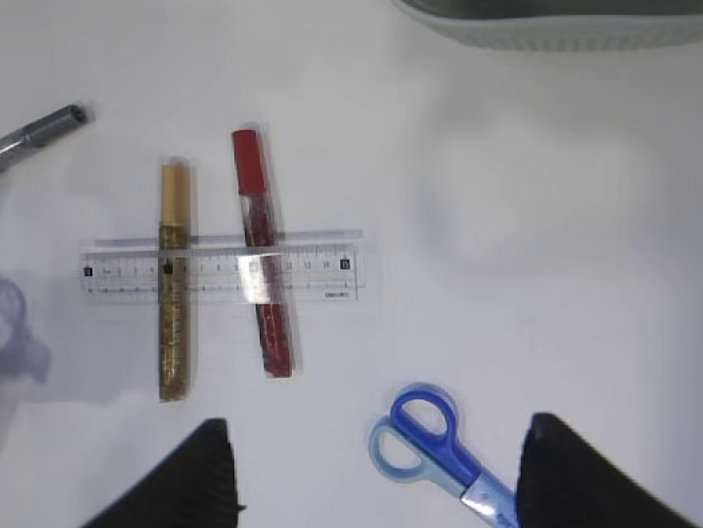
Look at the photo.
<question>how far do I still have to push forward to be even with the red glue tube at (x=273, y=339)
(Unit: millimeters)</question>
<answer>around 208 mm</answer>
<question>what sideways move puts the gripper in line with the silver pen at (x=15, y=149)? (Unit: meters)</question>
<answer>left 0.199 m</answer>
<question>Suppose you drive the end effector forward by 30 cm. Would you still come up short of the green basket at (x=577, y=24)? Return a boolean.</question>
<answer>false</answer>
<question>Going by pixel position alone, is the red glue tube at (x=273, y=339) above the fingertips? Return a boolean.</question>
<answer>true</answer>
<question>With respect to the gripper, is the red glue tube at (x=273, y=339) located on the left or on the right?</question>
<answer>left</answer>
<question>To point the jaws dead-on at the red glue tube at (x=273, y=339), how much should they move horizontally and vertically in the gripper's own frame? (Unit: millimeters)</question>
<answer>left 49 mm, down 91 mm</answer>
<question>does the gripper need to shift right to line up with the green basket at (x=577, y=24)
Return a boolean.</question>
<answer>true</answer>
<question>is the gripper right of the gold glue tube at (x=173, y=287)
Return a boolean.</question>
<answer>true</answer>
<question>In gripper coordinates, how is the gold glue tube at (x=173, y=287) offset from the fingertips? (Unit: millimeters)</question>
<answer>left 105 mm, down 71 mm, forward 233 mm</answer>
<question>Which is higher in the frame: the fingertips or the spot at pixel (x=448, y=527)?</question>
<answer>the fingertips</answer>
